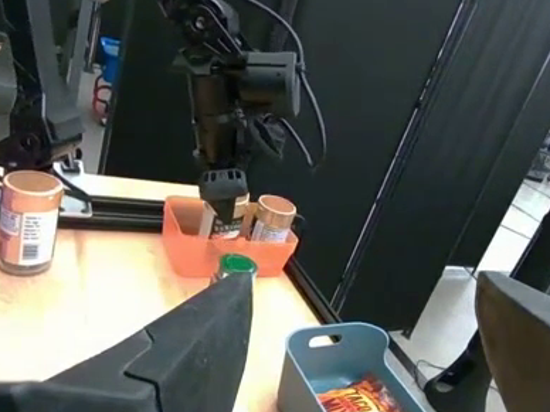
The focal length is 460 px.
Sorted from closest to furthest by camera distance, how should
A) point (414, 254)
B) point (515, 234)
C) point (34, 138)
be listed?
1. point (34, 138)
2. point (414, 254)
3. point (515, 234)

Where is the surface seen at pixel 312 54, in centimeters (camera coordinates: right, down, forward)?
(11.4, -44.8, 134.8)

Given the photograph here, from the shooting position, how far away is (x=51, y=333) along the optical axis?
0.500m

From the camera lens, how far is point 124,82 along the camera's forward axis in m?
1.539

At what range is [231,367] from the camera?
89 millimetres

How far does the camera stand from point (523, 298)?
0.084 meters

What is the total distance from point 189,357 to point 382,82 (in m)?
1.486

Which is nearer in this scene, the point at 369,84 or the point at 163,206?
the point at 163,206

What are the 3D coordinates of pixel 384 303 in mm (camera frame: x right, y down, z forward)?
(500, 442, 2028)

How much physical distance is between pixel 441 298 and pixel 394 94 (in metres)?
1.653

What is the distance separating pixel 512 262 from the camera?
3.330 metres

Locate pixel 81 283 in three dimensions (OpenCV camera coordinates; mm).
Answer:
(-235, 96, 584)

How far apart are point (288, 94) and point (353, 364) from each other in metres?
0.331

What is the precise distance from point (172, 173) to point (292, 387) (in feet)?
4.002

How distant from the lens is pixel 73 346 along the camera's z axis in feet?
1.623

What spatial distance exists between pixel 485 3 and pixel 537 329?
64.66 inches

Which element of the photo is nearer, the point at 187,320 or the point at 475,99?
the point at 187,320

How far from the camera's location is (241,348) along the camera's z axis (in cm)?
9.5

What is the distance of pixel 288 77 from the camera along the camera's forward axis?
0.524m

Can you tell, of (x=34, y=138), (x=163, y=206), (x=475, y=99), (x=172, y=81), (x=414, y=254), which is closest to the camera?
(x=34, y=138)

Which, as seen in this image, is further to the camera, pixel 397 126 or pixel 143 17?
pixel 397 126

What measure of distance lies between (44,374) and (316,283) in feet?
4.586

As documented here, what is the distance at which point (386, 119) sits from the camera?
152.3 cm
